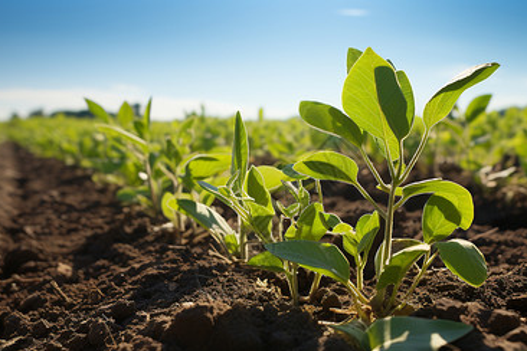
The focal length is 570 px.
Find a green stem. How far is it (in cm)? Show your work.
Position in the image: (416, 281)
Edges: (396, 311), (437, 252)
Size in pixels = √((437 − 396)² + (311 − 252)²) = 72 px
Physical size ≈ 5.8 cm
Distance = focal length × physical size ÷ size in pixels = 570 × 5.8 ÷ 72 = 45.9 cm
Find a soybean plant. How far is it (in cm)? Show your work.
Position in the image: (386, 131)
Edges: (383, 59), (392, 312)
Size in pixels = √((392 − 383)² + (312 − 59)²) = 253 px
Physical size ≈ 18.8 cm
Distance = focal length × physical size ÷ size in pixels = 570 × 18.8 ÷ 253 = 42.4 cm
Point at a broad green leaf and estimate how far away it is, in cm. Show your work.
Position in the image: (367, 98)
Edges: (359, 58), (392, 157)
Size in pixels = √((392 − 359)² + (157 − 58)²) = 104 px
Physical size ≈ 7.5 cm
Distance = focal length × physical size ÷ size in pixels = 570 × 7.5 ÷ 104 = 41.1 cm
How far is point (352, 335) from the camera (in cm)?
39.7
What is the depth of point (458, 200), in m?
0.432
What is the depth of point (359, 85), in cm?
40.0
